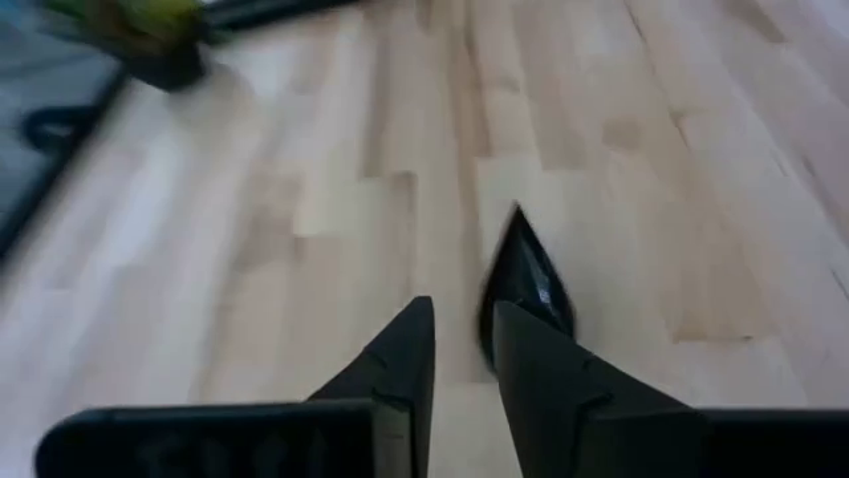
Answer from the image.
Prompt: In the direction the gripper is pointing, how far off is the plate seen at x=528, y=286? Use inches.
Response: 3.8 inches or so.

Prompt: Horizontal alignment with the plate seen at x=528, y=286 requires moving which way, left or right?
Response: Right.

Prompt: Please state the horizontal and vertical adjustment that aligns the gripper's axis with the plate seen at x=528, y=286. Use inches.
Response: It's 1.5 inches right and 1.5 inches down.

